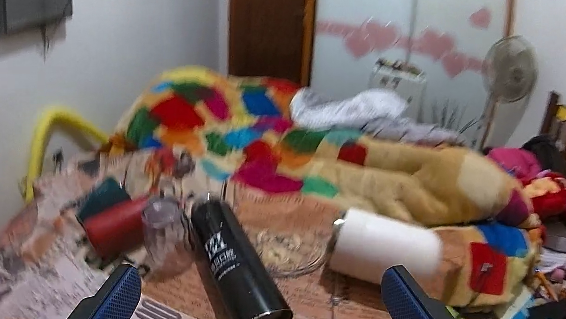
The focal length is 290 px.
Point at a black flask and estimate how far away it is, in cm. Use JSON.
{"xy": [258, 309], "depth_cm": 26.2}
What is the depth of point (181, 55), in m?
2.17
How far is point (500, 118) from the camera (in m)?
1.50
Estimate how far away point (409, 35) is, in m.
1.63
